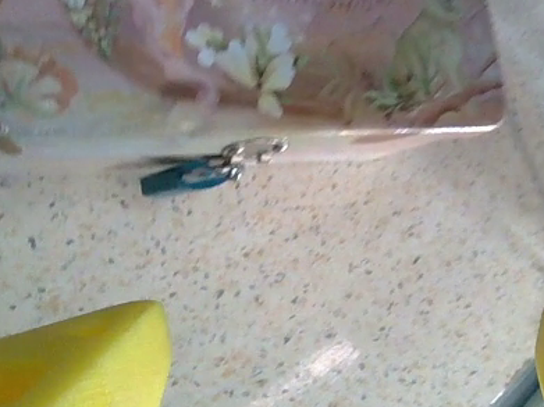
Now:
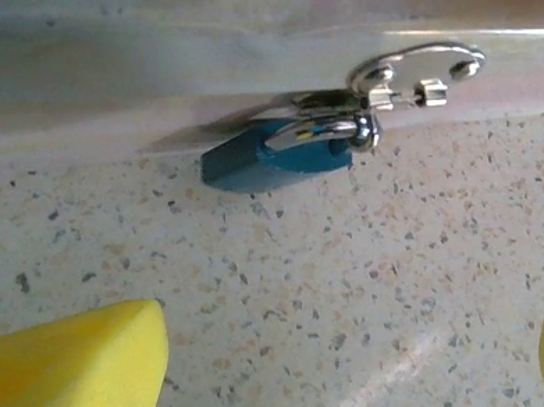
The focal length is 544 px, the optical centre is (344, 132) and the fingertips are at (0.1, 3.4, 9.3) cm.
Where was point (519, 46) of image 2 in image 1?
[306, 139]
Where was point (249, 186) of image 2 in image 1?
[171, 196]
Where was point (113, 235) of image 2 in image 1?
[86, 219]
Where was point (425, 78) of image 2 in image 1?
[260, 150]
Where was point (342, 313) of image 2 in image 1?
[224, 276]
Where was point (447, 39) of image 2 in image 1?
[266, 137]
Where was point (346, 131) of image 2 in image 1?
[224, 172]
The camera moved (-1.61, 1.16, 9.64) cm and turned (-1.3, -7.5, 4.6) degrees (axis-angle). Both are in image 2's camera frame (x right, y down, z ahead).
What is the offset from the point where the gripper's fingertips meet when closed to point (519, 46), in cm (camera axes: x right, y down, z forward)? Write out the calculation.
In image 1: (306, 139)
Lens distortion: small
Corrected for the turn = (306, 139) rotated by (1.3, 7.5, -4.6) degrees = (377, 127)
Disparity in x = 377 - 519 = -142 px
Pixels from centre = 377 - 344 = 33 px
Depth = (focal length * move right - pixels from centre * move ahead) / disparity = (544 * (-1.61) - 33 * 9.64) / (-142) = (-875.84 - 318.12) / (-142) = -1193.96 / (-142) = 8.4 cm
Right of the camera = (x - centre x) * depth / focal length = (519 - 344) * 8.4 / 544 = 2.7 cm
Down from the camera = (y - centre y) * depth / focal length = (46 - 132) * 8.4 / 544 = -1.3 cm
Offset = (right, down, depth) - fingertips = (2.7, -1.3, 8.4) - (0.1, 3.4, 9.3) = (2.6, -4.7, -0.9) cm
Would the fingertips close on that exact spot? no
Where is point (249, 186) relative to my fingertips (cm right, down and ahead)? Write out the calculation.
In image 1: (171, 196)
Lens distortion: small
Corrected for the turn = (171, 196) rotated by (1.3, 7.5, -4.6) degrees = (252, 192)
Disparity in y = 192 - 186 = 6 px, too small to triangulate
Depth by eye ~ 13.2 cm
Right of the camera = (x - centre x) * depth / focal length = (249 - 344) * 13.2 / 544 = -2.3 cm
Down from the camera = (y - centre y) * depth / focal length = (186 - 132) * 13.2 / 544 = 1.3 cm
Offset = (right, down, depth) - fingertips = (-2.3, 1.3, 13.2) - (0.1, 3.4, 9.3) = (-2.4, -2.1, 3.9) cm
Would the fingertips close on that exact spot? no
